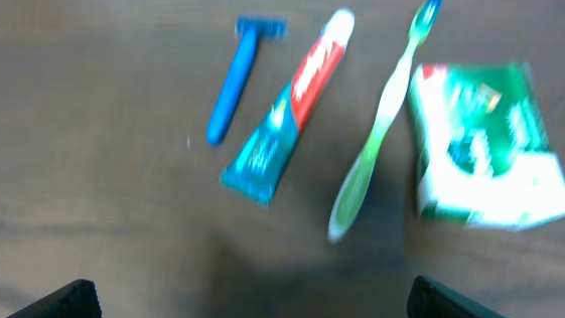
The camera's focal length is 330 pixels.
- How far left/right, up/down and in/out from the fingertips is the green Dettol soap packet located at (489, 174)?
- Right 115 millimeters; up 8 millimeters; forward 66 millimeters
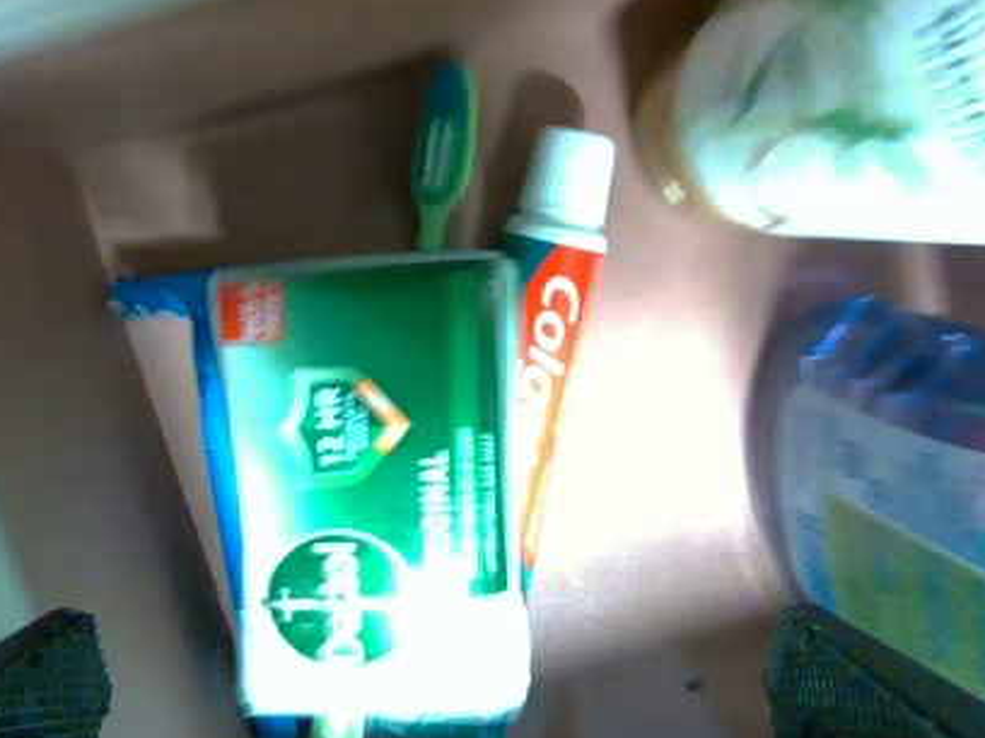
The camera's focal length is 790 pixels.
- How far left/right, up/down and in/out from the fingertips is the green Dettol soap packet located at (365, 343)?
- Left 8 millimeters; up 18 millimeters; forward 51 millimeters
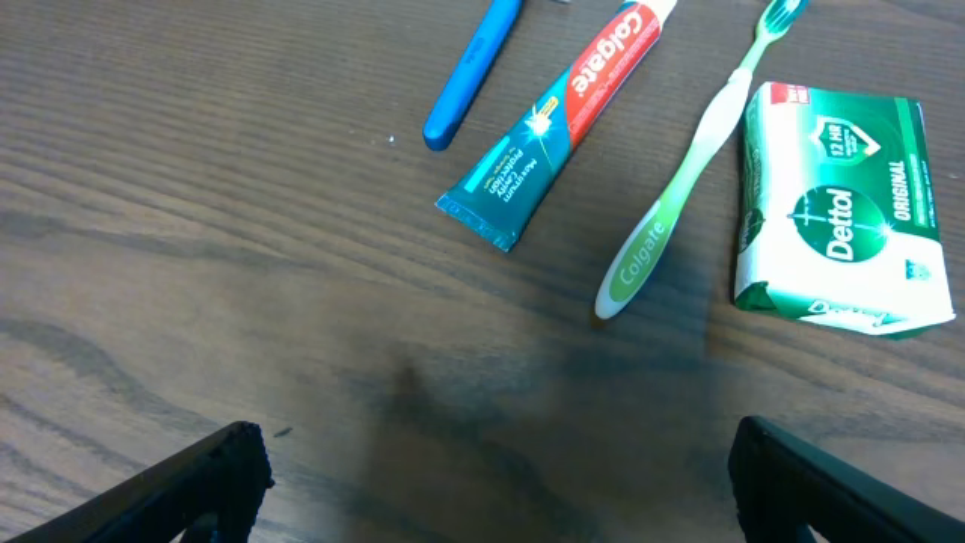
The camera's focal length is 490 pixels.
- How far left/right, up/down and in/out from the fingertips is the green Dettol soap packet?
- Right 111 millimeters; up 13 millimeters; forward 69 millimeters
